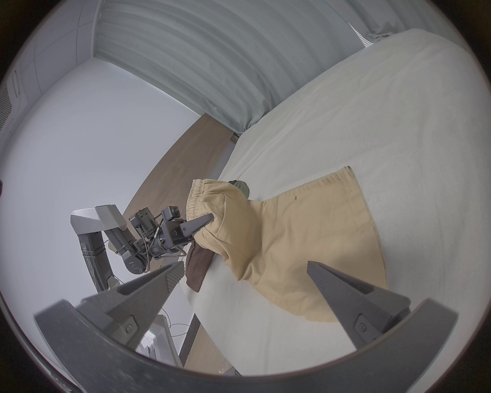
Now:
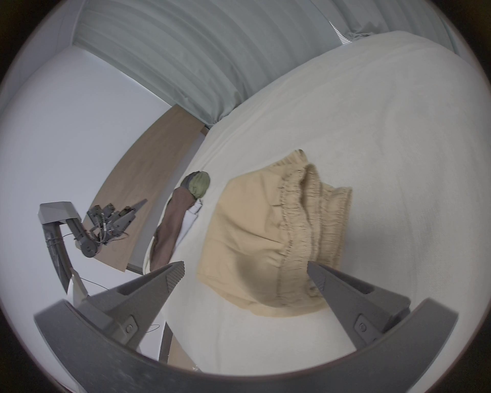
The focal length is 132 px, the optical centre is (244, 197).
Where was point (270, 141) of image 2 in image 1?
[312, 154]
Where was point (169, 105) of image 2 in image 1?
[199, 114]
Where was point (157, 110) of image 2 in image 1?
[187, 119]
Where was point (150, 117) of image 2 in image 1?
[181, 126]
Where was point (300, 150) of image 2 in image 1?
[348, 167]
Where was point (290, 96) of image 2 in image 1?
[325, 105]
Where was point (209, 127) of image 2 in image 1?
[238, 135]
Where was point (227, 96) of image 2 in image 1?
[255, 104]
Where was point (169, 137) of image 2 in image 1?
[201, 145]
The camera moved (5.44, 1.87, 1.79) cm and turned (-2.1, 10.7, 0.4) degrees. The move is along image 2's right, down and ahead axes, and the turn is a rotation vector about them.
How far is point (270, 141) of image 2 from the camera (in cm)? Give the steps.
In image 1: (312, 154)
Lens distortion: too large to triangulate
Estimated depth ≈ 34.7 cm
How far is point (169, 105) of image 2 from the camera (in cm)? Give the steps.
In image 1: (199, 114)
Lens distortion: too large to triangulate
Estimated depth ≈ 109.6 cm
